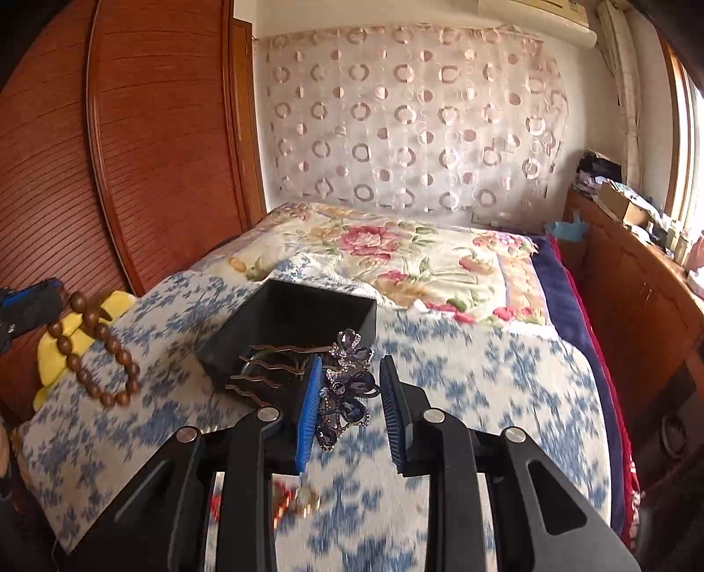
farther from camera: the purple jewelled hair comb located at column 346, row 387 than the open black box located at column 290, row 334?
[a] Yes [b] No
b
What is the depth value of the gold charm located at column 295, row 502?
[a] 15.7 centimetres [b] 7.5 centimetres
a
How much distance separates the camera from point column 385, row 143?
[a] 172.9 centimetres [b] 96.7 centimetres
a
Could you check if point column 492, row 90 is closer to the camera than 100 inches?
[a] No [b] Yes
b
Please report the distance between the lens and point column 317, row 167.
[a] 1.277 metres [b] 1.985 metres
b
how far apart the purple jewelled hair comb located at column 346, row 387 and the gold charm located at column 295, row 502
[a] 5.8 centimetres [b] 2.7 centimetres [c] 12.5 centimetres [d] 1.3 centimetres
c
